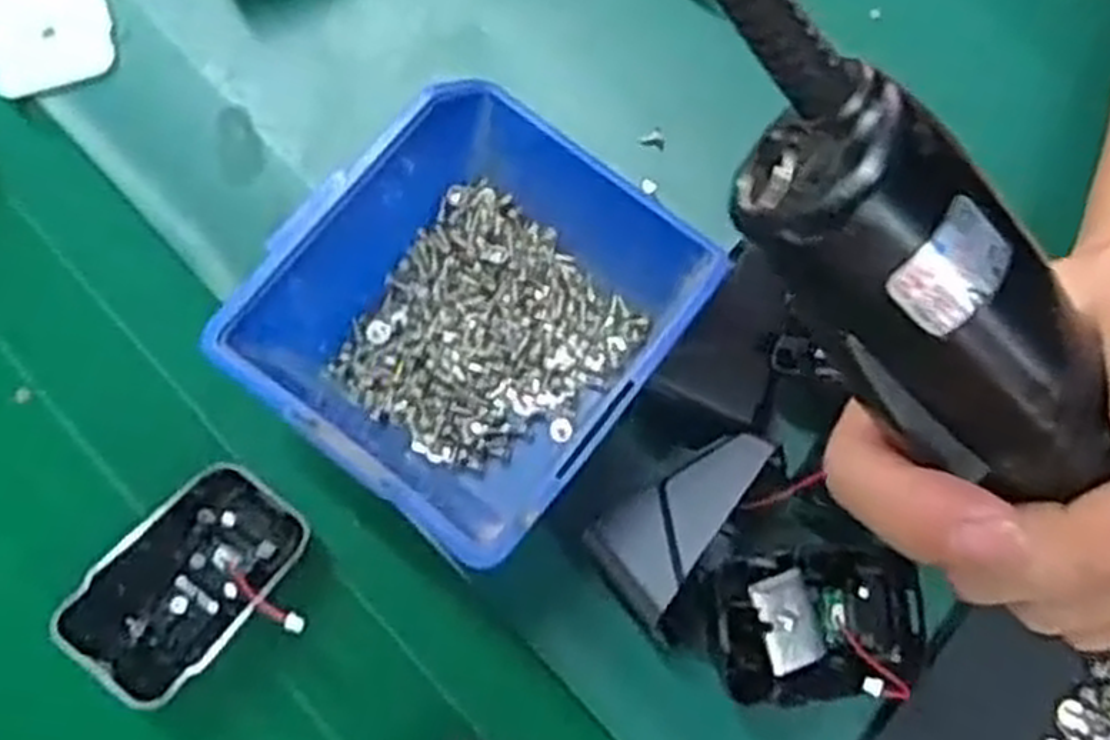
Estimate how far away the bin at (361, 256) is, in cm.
35.5
